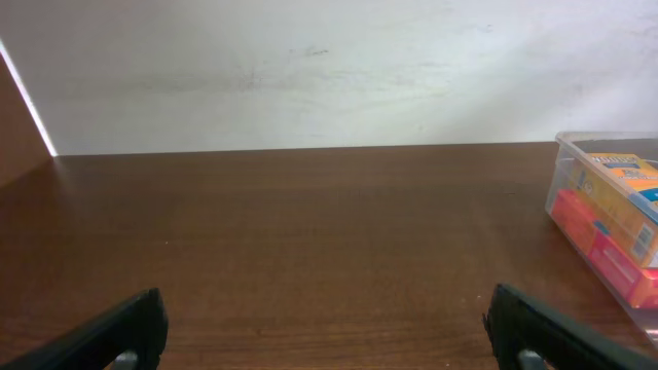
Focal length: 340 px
Based on this wrist cam shot, is the container at [601, 204] left of where the TCP is now?
A. No
B. Yes
Answer: A. No
The container at [601, 204] is how far from the camera?
A. 0.32 m
B. 0.15 m
Answer: A. 0.32 m
